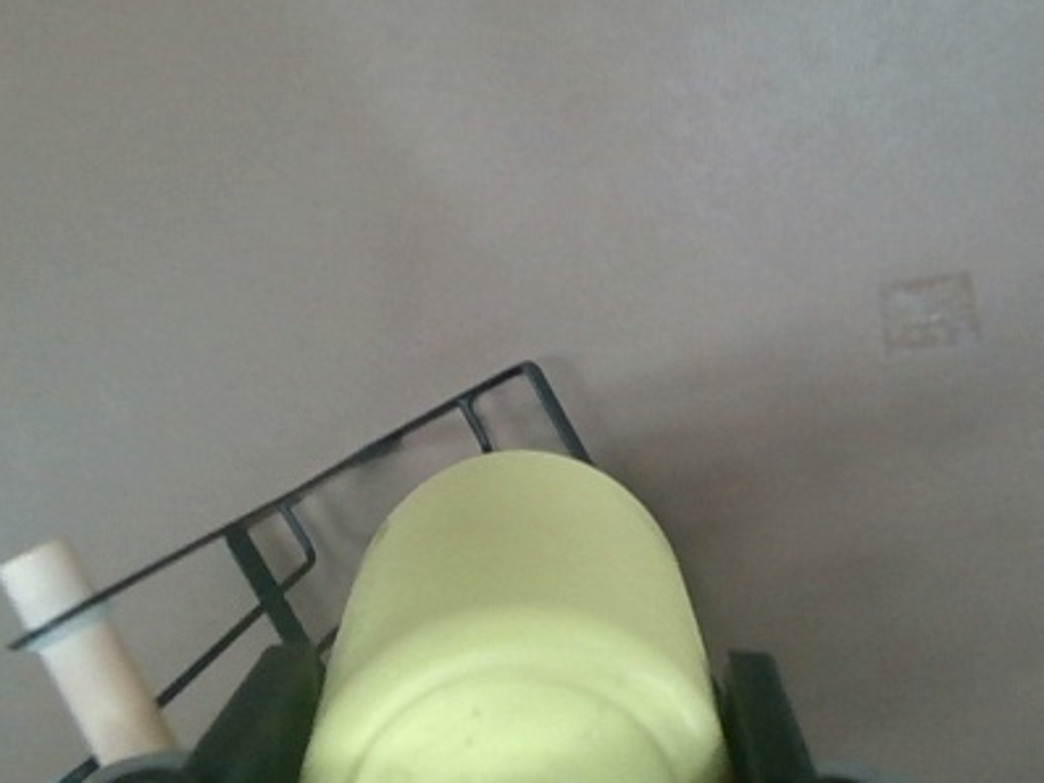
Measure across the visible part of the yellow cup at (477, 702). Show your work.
True size ≈ 4.9 cm
Edges: (322, 702), (713, 702)
Size in pixels = 713 − 322 = 391 px
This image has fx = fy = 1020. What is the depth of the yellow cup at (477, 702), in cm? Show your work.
Distance = focal length × true size / size in pixels = 1020 × 4.9 / 391 = 12.8 cm
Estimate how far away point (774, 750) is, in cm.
12.4
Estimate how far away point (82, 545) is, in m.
0.39
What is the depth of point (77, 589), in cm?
25.2
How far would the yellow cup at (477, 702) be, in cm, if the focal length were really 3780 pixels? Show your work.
Distance = focal length × true size / size in pixels = 3780 × 4.9 / 391 = 47.4 cm
